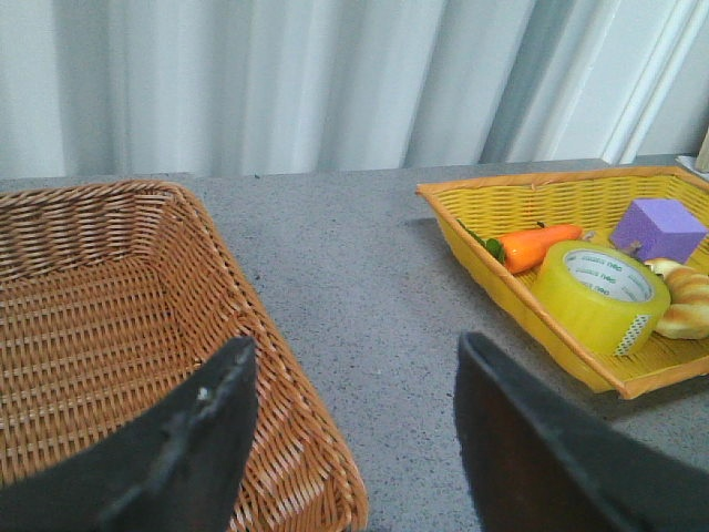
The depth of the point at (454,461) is 37.2 cm.
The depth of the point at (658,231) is 59.4 cm.
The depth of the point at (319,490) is 27.6 cm.
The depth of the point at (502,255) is 53.0 cm.
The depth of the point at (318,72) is 62.9 cm.
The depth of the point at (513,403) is 8.1 cm.
